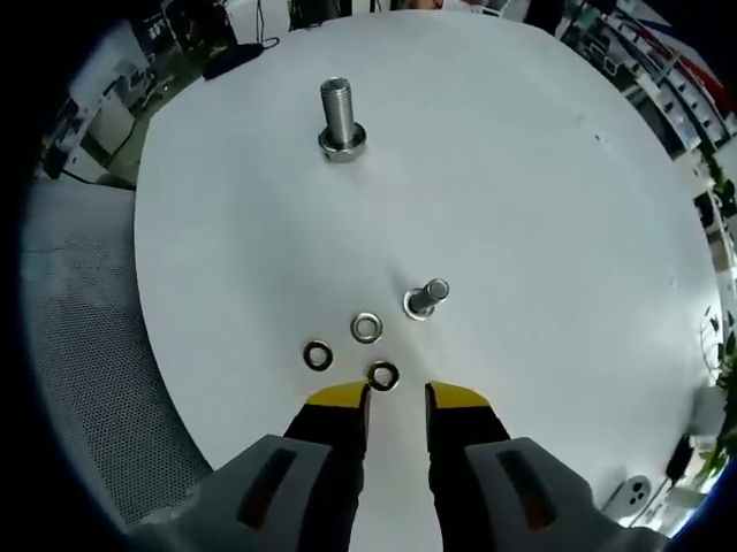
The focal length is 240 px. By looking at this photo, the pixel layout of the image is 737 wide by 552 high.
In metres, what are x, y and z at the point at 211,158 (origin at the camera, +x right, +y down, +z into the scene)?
(-0.173, -0.119, 0.175)

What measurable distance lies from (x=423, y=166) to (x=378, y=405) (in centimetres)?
17.6

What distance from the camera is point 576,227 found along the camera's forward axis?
0.173m

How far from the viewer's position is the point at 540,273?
16.2 cm

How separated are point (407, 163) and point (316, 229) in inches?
3.41

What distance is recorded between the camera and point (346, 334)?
14.7 centimetres

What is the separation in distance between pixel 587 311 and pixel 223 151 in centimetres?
36.9

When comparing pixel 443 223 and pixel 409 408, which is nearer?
pixel 409 408

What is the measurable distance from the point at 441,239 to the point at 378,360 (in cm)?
9.0

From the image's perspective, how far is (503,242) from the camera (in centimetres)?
16.5

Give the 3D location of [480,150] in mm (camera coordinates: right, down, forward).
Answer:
(85, -113, 184)

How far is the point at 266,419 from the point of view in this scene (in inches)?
5.21

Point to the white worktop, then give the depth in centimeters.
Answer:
(554, 208), 17.6 centimeters

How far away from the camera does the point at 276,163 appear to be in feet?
0.567

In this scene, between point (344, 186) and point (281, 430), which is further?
point (344, 186)

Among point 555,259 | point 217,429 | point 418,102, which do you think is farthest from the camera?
point 418,102

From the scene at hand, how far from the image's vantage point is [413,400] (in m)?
0.140

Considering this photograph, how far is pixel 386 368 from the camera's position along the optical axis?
14.3 cm
